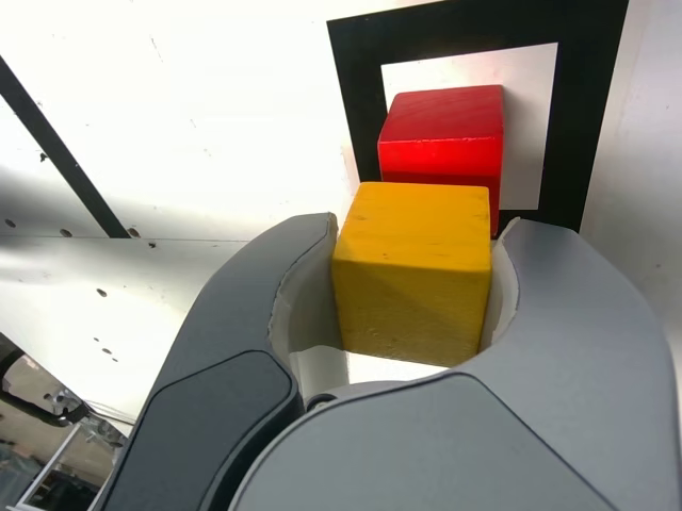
Is distance camera to the spot at pixel [617, 40] smaller than 30cm? Answer in JSON. -> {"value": true}
Estimate how far from the lens the red cube seen at [443, 129] is. [centimetres] Answer in JSON. -> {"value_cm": 13.5}
Need the farther of the spot at pixel [550, 169] and the spot at pixel [145, 454] from the camera. Answer in JSON. -> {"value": "spot at pixel [550, 169]"}
Distance, the red cube seen at [443, 129] to the spot at pixel [82, 461]? [centimetres] Answer in JSON. -> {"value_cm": 463.0}
Does the spot at pixel [82, 461] fall at a range of less than 800cm from the camera? Answer in JSON. -> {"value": true}
Of the spot at pixel [468, 68] and the spot at pixel [161, 293], which one is farther from the camera? Answer in JSON. -> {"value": "spot at pixel [161, 293]"}
